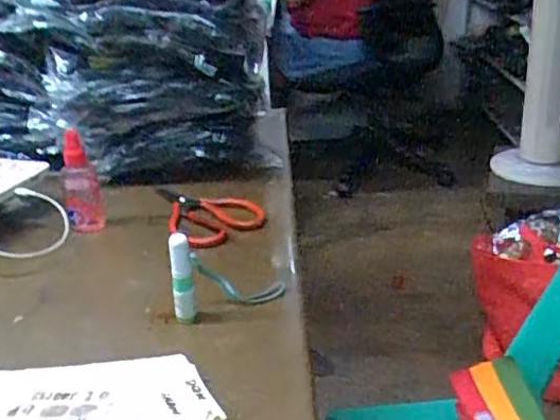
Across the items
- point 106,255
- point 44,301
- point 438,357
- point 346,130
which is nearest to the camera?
point 44,301

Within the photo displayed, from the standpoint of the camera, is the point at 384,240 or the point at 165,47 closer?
the point at 165,47

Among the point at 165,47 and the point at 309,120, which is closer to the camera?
the point at 165,47

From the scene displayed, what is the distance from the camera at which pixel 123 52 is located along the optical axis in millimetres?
741

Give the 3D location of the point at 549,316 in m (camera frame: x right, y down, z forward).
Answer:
(0.343, 0.136, 0.809)

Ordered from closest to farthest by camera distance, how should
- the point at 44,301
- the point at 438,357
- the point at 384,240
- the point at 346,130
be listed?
the point at 44,301 < the point at 438,357 < the point at 384,240 < the point at 346,130

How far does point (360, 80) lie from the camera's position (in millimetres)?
2370

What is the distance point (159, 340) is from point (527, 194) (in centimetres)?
165.7

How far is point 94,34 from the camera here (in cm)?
73.1

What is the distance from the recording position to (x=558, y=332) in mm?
797

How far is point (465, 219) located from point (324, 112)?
70.6 centimetres

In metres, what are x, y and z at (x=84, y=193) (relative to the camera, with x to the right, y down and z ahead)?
(-0.223, -0.019, 0.715)

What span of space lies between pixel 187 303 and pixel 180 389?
0.325 ft

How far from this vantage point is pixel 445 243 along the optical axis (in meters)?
2.274

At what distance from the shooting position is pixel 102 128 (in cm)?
81.0

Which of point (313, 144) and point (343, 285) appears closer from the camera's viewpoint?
point (343, 285)

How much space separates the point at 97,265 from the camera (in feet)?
2.198

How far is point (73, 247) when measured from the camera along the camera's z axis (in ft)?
2.205

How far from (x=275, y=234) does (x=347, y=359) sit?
1017mm

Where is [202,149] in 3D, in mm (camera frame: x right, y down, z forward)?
(-106, -82, 850)

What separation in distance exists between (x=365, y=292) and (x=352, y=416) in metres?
1.031

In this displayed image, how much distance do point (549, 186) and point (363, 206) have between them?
0.654 m

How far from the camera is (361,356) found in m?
1.667
